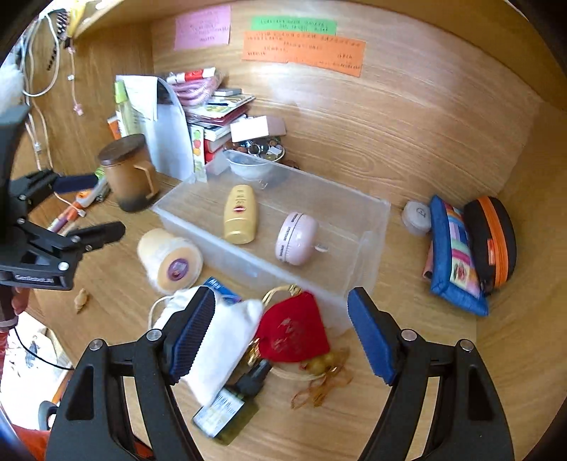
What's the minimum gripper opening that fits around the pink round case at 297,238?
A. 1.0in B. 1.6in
B. 1.6in
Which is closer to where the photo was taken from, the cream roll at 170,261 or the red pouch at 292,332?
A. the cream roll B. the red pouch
B. the red pouch
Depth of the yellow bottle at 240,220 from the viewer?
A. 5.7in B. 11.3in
B. 11.3in
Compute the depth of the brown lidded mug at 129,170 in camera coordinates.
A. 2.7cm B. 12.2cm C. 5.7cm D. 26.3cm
D. 26.3cm
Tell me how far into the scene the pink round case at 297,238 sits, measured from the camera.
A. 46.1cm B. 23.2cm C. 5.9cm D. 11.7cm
B. 23.2cm
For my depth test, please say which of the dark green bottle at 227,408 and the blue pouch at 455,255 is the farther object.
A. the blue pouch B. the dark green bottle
A. the blue pouch
